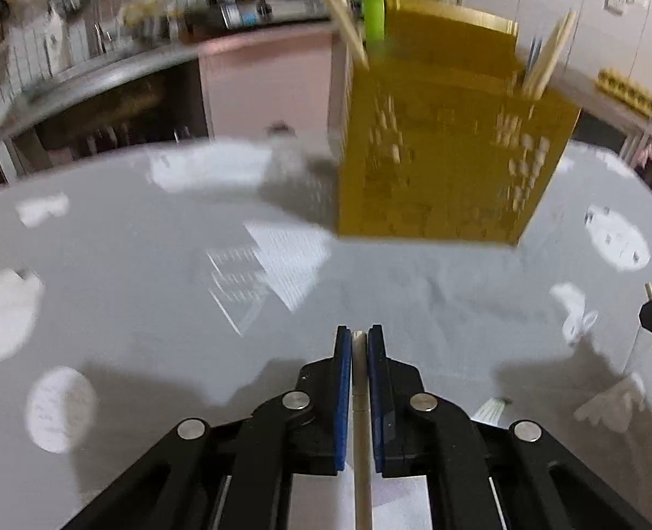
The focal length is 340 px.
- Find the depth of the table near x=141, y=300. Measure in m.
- About 0.20 m.
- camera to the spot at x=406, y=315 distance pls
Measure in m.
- About 0.20 m.
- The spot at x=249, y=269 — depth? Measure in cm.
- About 22 cm.
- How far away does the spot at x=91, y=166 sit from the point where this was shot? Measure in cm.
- About 30 cm.
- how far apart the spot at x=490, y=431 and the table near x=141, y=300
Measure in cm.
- About 21 cm.
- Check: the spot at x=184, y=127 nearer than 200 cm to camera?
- Yes.
